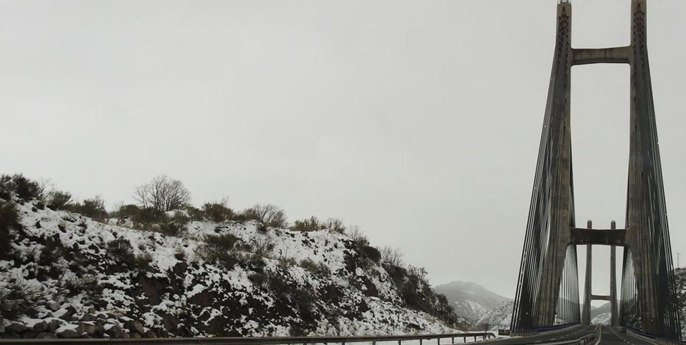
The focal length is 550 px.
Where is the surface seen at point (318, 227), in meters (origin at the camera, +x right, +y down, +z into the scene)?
(-2.03, 4.73, 47.29)

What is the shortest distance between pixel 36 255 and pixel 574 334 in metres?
46.3

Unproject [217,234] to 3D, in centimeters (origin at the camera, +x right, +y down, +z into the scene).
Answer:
(-764, 382, 3426)

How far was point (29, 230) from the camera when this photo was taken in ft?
67.1

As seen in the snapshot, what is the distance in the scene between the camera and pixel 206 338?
16692 millimetres

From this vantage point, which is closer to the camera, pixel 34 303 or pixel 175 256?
pixel 34 303

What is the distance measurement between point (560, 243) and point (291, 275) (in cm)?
2952

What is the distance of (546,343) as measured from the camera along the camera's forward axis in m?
16.5

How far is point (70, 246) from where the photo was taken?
21.3 m

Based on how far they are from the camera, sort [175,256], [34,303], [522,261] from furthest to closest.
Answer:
1. [522,261]
2. [175,256]
3. [34,303]

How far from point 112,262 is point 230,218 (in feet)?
51.5

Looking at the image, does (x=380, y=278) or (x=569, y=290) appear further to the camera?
(x=569, y=290)

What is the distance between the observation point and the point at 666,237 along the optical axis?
41096mm

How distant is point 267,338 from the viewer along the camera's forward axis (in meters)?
17.8

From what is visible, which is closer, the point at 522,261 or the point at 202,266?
the point at 202,266

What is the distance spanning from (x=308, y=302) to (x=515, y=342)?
11825 millimetres

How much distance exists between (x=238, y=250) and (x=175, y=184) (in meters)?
15.1

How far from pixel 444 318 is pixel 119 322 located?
34.2 meters

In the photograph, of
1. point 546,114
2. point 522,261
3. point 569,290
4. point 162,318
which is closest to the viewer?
point 162,318

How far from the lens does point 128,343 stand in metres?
14.8

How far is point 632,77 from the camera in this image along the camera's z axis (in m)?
50.2

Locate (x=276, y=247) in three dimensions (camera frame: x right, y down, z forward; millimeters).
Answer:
(-4380, 5053, 37228)

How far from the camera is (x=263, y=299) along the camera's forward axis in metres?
27.5
